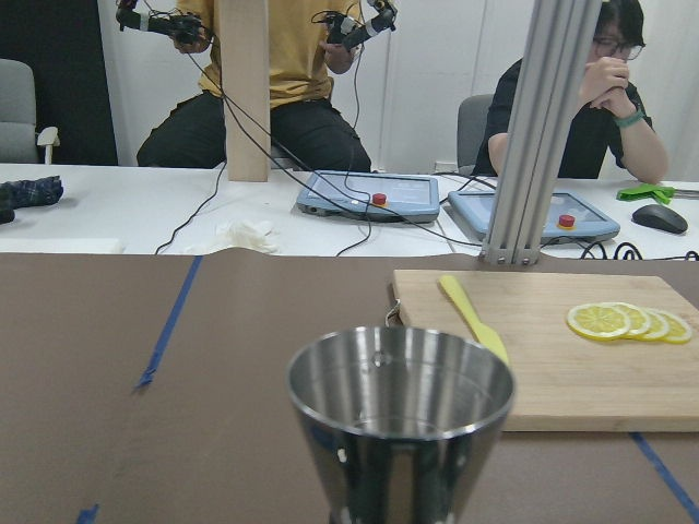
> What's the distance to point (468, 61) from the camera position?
Measured from the camera, point (468, 61) is 233.9 centimeters away.
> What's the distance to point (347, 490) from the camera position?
Measured from the camera, point (347, 490) is 10.2 centimeters away.
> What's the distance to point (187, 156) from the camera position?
Measured from the camera, point (187, 156) is 133.7 centimeters away.
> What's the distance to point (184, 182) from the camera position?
Measured from the camera, point (184, 182) is 118.3 centimeters away.
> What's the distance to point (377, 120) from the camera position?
Measured from the camera, point (377, 120) is 243.0 centimeters away.
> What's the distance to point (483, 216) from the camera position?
Measured from the camera, point (483, 216) is 101.0 centimeters away.
